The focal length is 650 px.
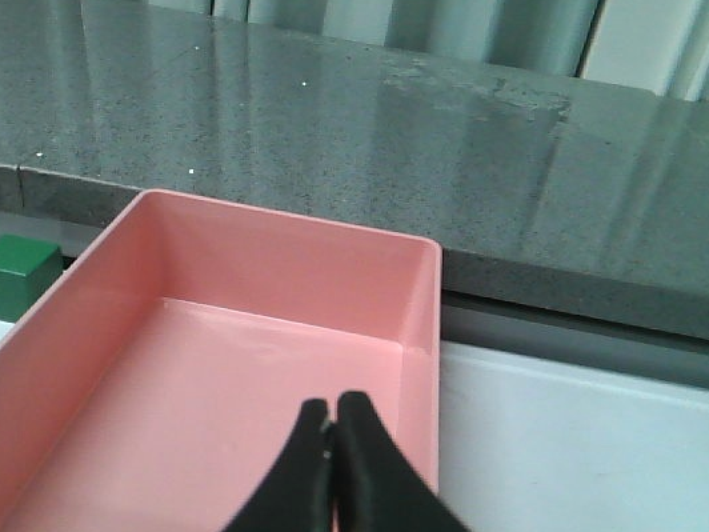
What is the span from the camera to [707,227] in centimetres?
63.9

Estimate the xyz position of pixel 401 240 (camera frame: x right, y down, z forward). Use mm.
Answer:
(36, -20, 508)

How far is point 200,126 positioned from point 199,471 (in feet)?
1.228

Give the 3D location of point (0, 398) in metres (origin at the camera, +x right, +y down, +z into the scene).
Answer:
(-0.189, 0.071, 0.347)

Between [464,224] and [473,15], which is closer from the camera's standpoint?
[464,224]

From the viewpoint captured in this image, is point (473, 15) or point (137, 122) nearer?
point (137, 122)

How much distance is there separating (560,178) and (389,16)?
488mm

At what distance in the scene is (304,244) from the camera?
1.698 ft

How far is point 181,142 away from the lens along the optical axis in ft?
2.044

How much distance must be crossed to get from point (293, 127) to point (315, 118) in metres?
0.047

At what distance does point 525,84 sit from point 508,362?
1.867ft

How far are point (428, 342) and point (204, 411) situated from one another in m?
0.163

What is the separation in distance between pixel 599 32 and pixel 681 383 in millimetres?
668

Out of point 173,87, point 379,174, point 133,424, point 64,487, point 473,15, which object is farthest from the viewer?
point 473,15

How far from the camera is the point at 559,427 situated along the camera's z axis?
0.510 m

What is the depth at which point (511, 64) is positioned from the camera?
43.17 inches

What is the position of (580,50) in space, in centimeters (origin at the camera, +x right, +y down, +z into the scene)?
(36.2, -34.7, 107.8)

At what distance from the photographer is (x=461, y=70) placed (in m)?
1.020

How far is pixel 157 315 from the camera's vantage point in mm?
537

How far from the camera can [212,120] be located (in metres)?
0.682

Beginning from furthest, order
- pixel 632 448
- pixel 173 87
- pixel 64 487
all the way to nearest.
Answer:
pixel 173 87, pixel 632 448, pixel 64 487

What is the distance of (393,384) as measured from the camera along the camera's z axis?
51.4cm

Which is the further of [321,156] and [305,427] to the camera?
[321,156]
